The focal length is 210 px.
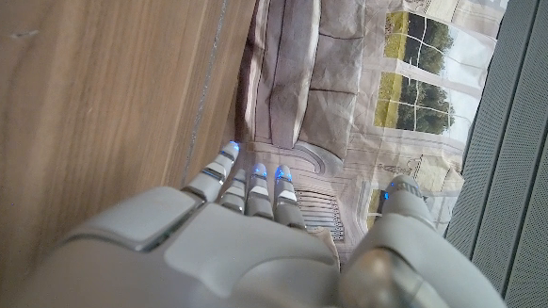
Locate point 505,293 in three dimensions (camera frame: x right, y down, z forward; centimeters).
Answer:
(117.1, 65.1, 96.1)

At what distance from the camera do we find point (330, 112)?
2.109ft

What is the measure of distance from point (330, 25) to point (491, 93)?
1.274m

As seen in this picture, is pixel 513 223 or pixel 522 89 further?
pixel 522 89

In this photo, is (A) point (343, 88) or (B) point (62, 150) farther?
(A) point (343, 88)

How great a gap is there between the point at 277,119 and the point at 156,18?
1.542 feet

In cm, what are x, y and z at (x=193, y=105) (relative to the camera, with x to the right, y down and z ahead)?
(-12.6, -7.1, 34.4)

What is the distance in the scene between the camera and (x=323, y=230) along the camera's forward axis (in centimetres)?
59.2

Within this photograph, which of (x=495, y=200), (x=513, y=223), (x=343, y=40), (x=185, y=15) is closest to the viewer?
(x=185, y=15)

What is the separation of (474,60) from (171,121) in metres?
0.952

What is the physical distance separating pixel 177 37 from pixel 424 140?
0.671 meters

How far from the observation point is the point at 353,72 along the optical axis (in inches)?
24.81

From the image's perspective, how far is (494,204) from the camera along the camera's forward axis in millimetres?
1119

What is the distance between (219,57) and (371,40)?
484 mm

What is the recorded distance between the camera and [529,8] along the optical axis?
3.983ft

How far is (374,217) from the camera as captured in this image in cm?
67.7

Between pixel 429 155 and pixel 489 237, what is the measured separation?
38.92 inches

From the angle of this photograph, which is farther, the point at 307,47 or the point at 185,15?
the point at 307,47

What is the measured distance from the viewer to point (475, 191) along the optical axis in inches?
47.18

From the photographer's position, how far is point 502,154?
1.162 meters

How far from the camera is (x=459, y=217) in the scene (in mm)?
1207

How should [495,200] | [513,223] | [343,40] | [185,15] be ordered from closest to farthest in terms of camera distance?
[185,15] → [343,40] → [513,223] → [495,200]

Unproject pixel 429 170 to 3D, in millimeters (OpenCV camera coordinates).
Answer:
(483, 46, 621)
